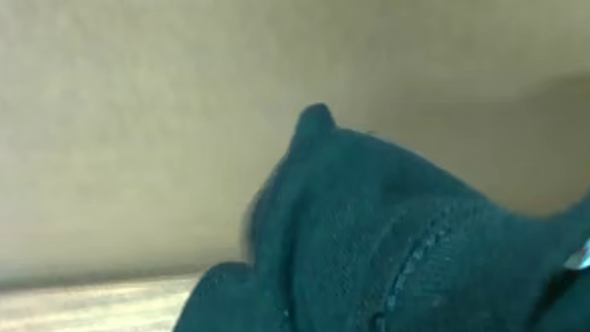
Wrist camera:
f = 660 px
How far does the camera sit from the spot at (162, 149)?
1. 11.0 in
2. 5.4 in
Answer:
1
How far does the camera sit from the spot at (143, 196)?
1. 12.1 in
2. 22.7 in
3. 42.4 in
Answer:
1
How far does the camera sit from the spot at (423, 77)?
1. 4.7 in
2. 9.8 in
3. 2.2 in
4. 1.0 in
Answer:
2
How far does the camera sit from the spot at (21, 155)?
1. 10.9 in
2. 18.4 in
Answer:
1
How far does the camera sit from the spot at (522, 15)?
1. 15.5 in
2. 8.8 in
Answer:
2
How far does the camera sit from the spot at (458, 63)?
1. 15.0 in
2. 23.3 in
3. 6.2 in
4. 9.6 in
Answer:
4
